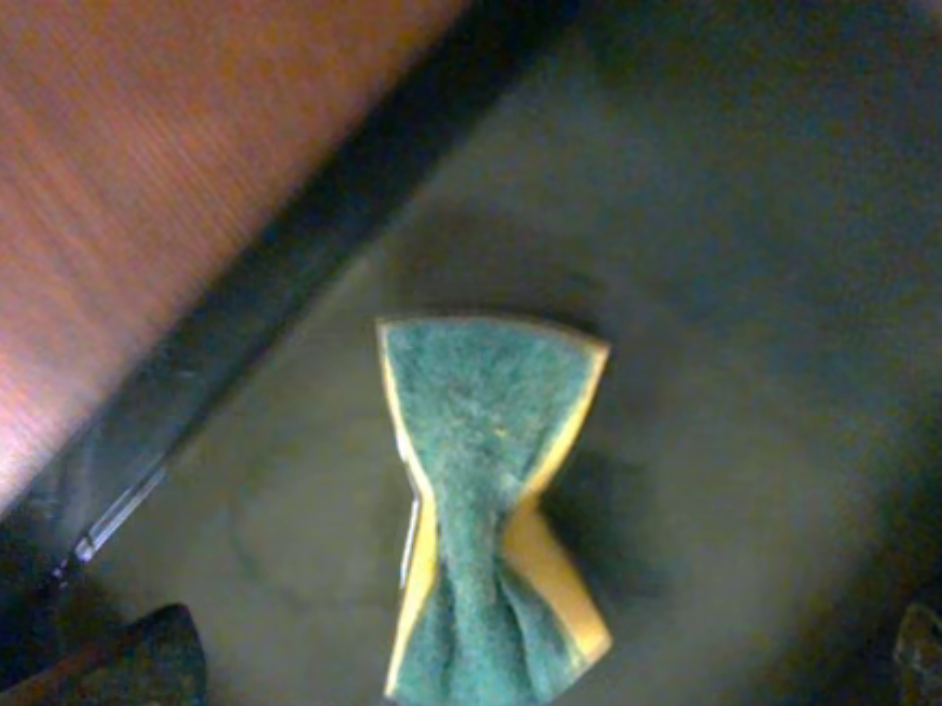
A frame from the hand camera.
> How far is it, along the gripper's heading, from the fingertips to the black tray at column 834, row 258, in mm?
120 millimeters along the approach axis.
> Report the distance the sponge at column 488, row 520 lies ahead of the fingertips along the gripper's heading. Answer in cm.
6.0 centimeters or so.
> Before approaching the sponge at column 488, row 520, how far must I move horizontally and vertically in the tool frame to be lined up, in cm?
You'd move 1.4 centimeters left and 2.5 centimeters down.
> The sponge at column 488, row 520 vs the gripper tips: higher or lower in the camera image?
In the camera image, the sponge at column 488, row 520 appears higher than the gripper tips.
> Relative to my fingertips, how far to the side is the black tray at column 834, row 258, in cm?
Around 7.8 centimeters right.
